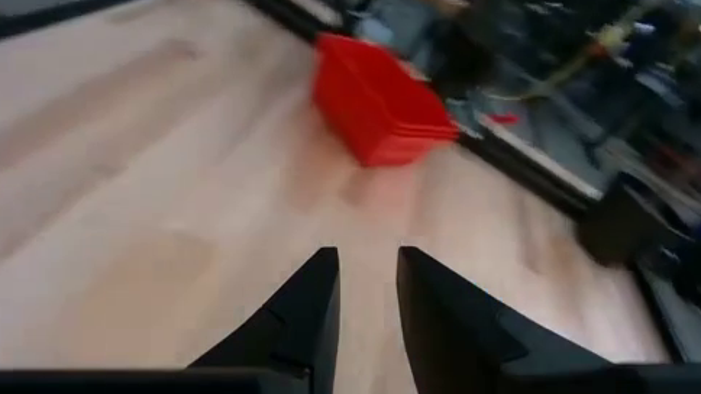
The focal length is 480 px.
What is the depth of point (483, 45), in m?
0.606
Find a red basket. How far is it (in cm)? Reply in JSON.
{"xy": [381, 107], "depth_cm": 47.8}
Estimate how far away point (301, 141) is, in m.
0.480
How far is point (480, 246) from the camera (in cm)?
51.5
